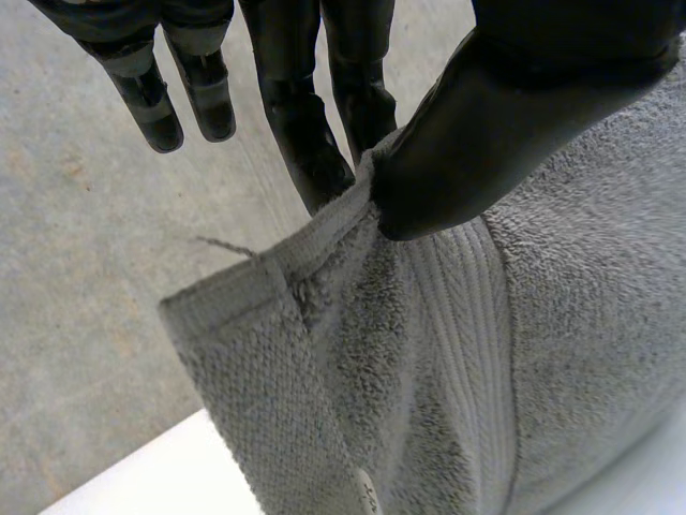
### how far is it the spot at (144, 397) to the spot at (45, 262)
(Unit: m) A rough figure will do.
0.24

### In this picture, how far from the camera is the spot at (144, 397), in m? A rough figure will do.
0.64

### What is the depth value of the spot at (13, 386), in m? A rough figure will do.
0.57

